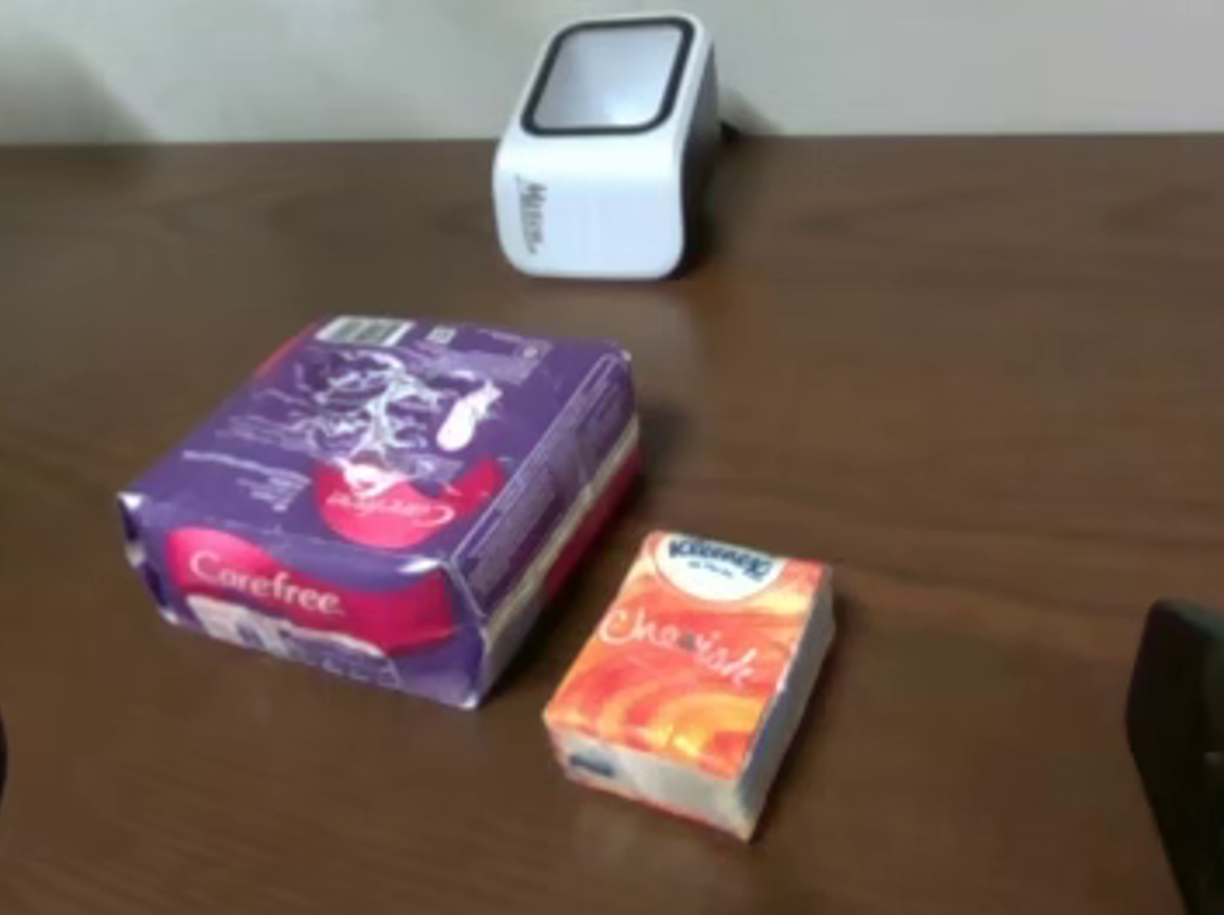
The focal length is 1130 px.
Sorting the image centre and the barcode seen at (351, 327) by x ascending, which comes first, the object or the centre? -> the object
If air were blown at the barcode from the outside inward toward the photo's middle, which way would the barcode be pushed, left or right? -> right
